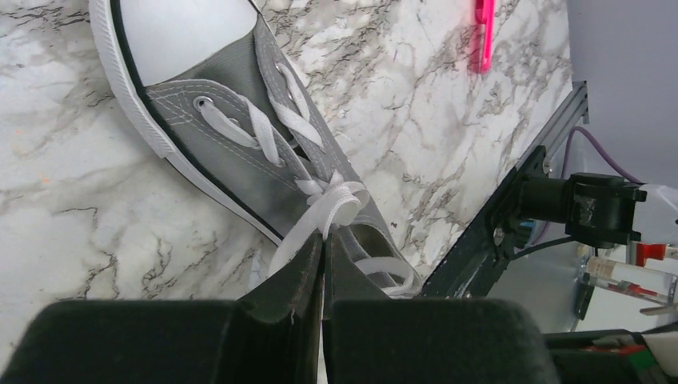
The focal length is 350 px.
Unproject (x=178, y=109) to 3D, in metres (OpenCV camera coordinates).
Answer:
(-0.078, -0.041, 0.164)

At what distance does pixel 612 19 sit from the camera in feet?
1.836

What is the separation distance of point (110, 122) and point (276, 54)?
9.2 centimetres

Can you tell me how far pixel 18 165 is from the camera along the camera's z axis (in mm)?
155

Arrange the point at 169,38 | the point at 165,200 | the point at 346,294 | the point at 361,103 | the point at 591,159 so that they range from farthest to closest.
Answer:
the point at 591,159 > the point at 361,103 > the point at 165,200 > the point at 169,38 > the point at 346,294

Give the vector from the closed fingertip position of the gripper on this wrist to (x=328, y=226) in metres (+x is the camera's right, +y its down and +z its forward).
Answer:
(0.001, -0.005, 0.005)

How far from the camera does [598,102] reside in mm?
650

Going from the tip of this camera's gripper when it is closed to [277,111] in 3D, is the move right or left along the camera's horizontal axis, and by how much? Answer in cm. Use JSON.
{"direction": "left", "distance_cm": 2.6}

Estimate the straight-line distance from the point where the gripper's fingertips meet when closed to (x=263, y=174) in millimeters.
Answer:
71

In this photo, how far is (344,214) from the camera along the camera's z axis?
17.0cm

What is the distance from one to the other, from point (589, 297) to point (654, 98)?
507 millimetres

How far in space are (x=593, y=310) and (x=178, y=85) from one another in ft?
3.560

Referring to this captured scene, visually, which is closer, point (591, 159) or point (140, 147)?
point (140, 147)

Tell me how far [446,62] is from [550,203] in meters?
0.256

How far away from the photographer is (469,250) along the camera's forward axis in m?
0.447

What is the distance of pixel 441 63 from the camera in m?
0.356

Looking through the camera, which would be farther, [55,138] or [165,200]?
[165,200]

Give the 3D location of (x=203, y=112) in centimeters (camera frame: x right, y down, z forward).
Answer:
(-6.7, -4.0, 16.6)

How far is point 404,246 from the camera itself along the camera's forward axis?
1.157 feet

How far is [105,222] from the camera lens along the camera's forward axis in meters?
0.179

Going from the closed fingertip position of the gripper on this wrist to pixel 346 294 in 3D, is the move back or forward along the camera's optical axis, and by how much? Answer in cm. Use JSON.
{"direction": "back", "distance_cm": 6.8}

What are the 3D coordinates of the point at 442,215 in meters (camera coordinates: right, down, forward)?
(0.114, 0.022, 0.393)

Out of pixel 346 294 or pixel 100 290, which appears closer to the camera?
pixel 346 294

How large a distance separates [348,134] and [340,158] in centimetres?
7.6

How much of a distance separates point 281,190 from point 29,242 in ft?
0.403

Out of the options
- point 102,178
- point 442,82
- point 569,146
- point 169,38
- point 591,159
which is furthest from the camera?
point 591,159

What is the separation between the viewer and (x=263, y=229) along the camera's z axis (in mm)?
219
